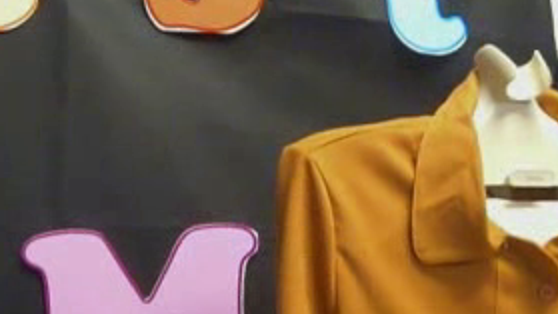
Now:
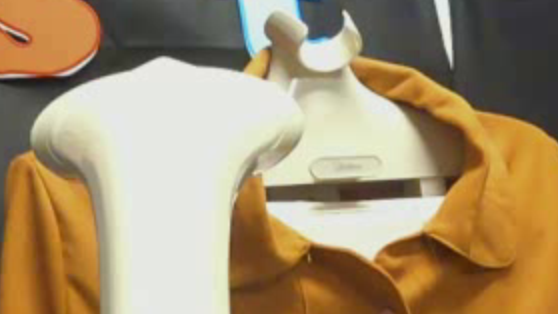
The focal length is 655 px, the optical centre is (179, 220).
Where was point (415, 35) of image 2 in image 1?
[529, 18]
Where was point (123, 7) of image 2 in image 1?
out of view
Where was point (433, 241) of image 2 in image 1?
out of view
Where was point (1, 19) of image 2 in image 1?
out of view
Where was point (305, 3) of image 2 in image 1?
out of view
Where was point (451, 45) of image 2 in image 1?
out of view
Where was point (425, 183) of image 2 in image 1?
out of view
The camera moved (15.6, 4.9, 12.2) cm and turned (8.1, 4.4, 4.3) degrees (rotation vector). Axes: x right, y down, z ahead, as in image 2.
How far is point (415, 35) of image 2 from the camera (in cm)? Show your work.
Match in image 1: (529, 18)
Lens distortion: too large to triangulate
Estimated depth ≈ 115.3 cm
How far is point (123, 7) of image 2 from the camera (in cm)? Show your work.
Match in image 1: out of view, so can't triangulate
Estimated depth ≈ 100.3 cm
